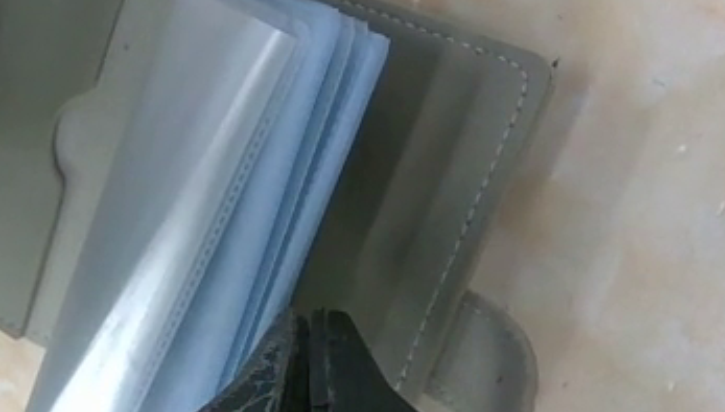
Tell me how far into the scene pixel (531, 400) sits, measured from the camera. 7.3 inches.
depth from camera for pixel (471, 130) 7.3 inches.
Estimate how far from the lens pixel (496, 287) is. 7.3 inches.
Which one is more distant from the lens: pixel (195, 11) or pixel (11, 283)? Pixel (11, 283).
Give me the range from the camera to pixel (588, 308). 7.1 inches.
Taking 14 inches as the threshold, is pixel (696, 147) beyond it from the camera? Nope.
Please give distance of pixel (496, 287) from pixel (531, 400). 1.0 inches.
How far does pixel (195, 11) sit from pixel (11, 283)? 4.1 inches.
